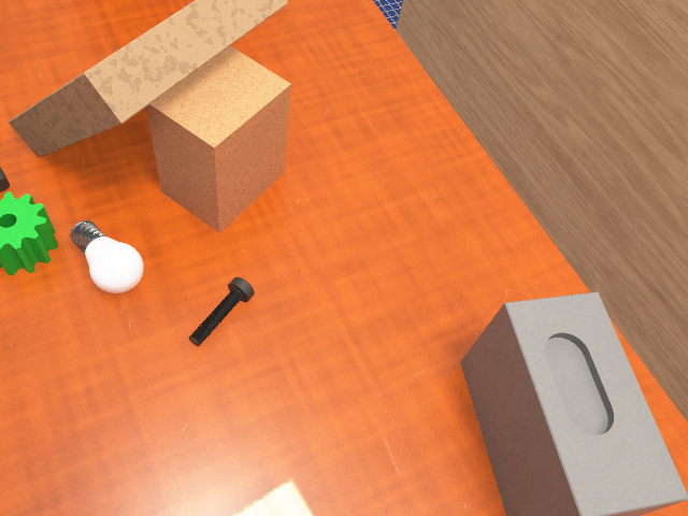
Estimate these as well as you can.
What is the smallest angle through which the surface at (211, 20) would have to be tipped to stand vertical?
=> 46°
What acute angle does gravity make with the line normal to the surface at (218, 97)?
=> 0°
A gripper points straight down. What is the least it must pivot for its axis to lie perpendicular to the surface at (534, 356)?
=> 0°
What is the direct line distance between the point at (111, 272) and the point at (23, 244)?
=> 1.5 inches
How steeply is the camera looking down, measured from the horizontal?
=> 57°
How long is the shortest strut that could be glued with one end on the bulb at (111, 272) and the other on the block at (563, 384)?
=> 5.6 inches
